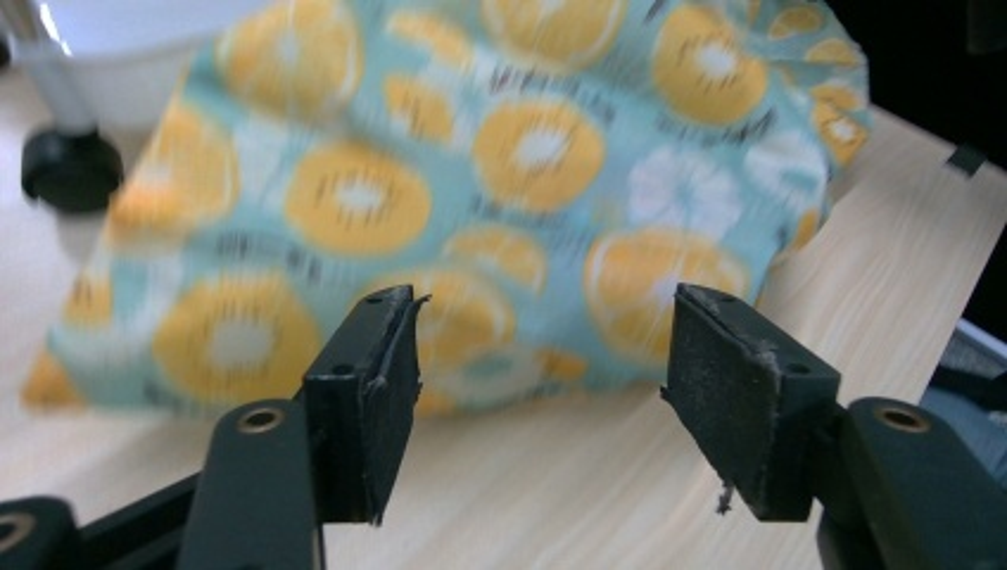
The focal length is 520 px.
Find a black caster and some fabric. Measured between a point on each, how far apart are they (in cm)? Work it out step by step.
Black caster: pixel (72, 162), depth ~ 22.4 cm
Fabric: pixel (542, 157), depth ~ 19.0 cm
Gap in the image plane ~ 20.4 cm
Depth gap = 22.4 - 19.0 = 3.4 cm
Distance = sqrt(gap in the image plane**2 + depth gap**2) = sqrt(20.4**2 + 3.4**2) = 20.7 cm
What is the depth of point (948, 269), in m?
0.327
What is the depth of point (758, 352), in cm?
7.5
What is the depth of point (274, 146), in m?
0.175
